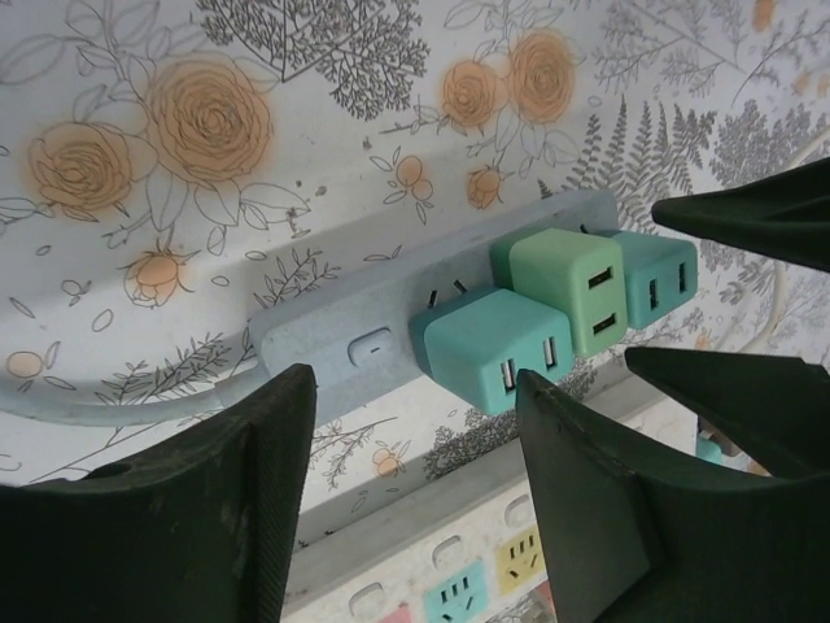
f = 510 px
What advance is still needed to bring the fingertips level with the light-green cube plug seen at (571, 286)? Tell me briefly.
3.6 cm.
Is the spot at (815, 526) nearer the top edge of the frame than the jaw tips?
No.
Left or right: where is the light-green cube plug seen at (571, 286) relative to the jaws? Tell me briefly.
right
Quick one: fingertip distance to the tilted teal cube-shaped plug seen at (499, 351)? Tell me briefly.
That's about 3.0 cm.
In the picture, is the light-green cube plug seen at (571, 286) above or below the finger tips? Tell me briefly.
In the picture, the light-green cube plug seen at (571, 286) is above the finger tips.
